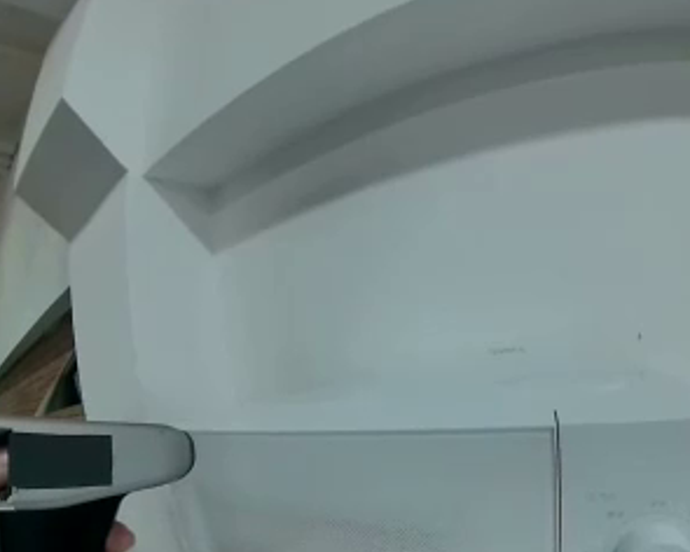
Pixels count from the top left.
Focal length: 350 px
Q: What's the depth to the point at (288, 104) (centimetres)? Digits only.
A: 59.5
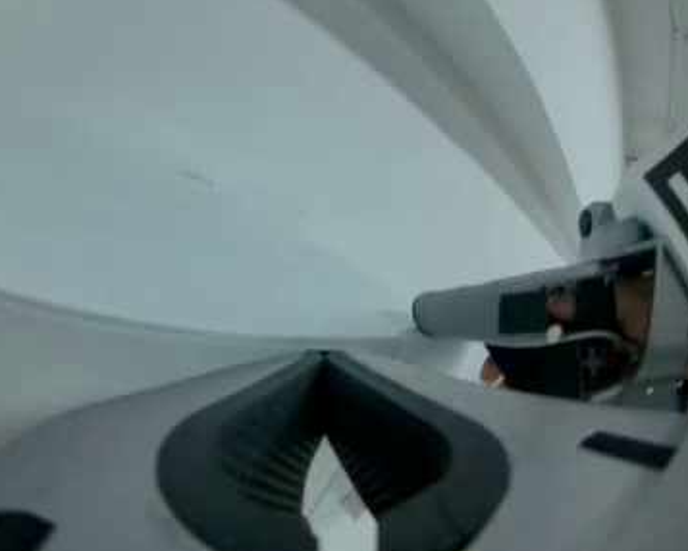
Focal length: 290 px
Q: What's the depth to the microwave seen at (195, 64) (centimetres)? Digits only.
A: 27.3
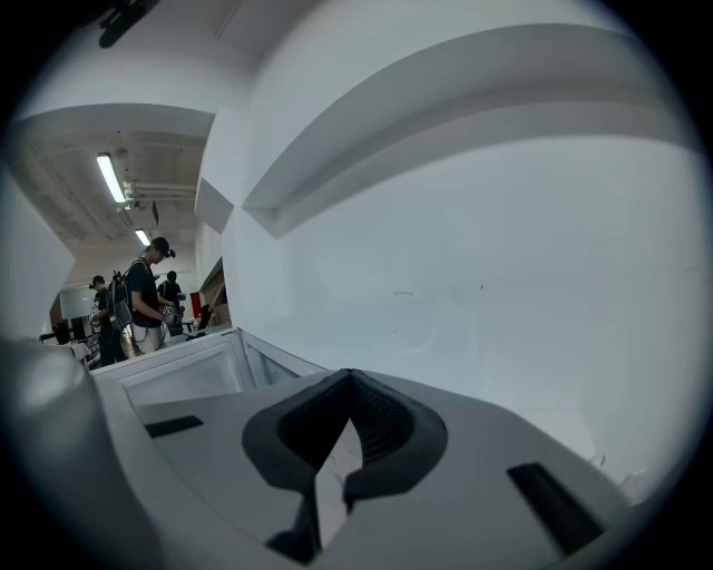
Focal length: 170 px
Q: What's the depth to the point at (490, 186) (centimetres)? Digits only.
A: 24.5
